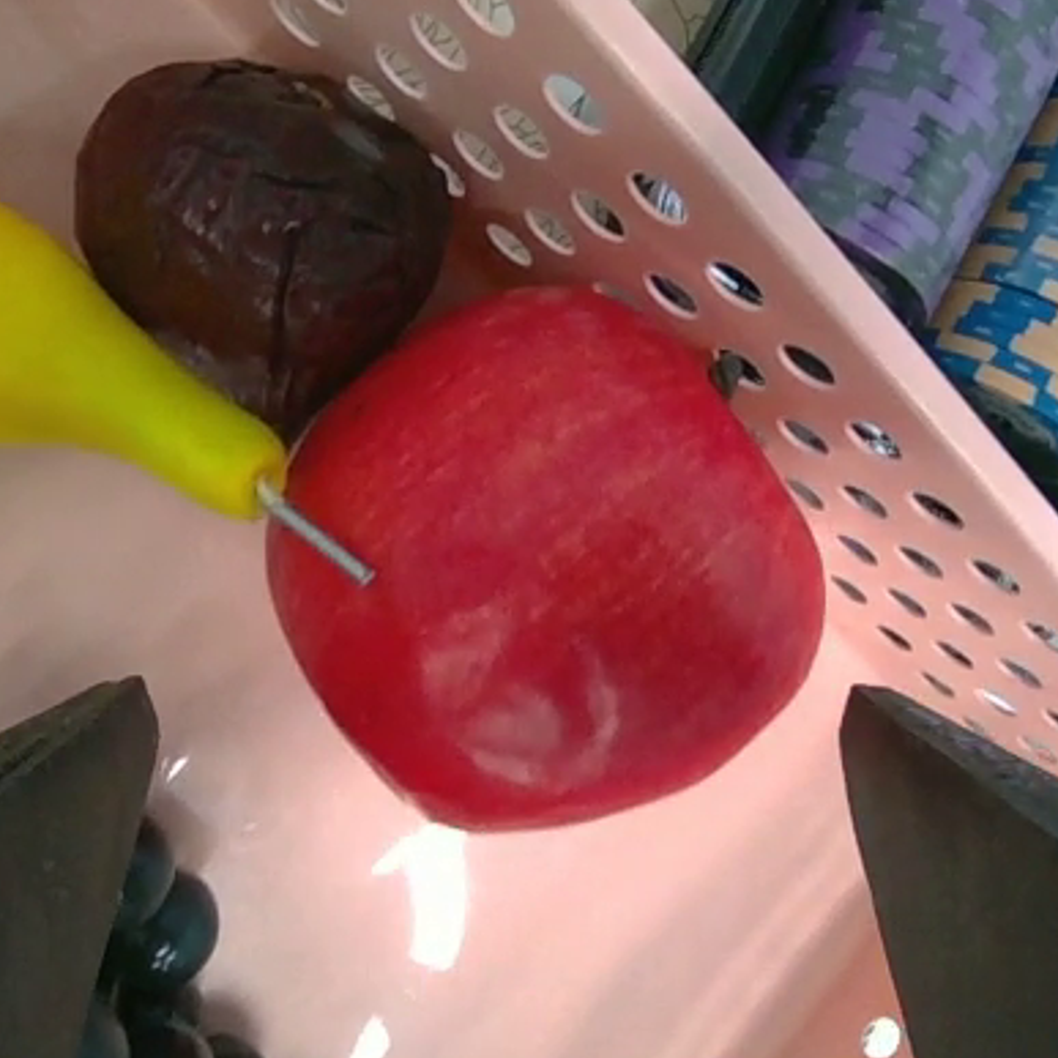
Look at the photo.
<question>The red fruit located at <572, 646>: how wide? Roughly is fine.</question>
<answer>Roughly 0.07 m.</answer>
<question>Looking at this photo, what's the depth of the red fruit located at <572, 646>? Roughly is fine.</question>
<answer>Roughly 0.15 m.</answer>
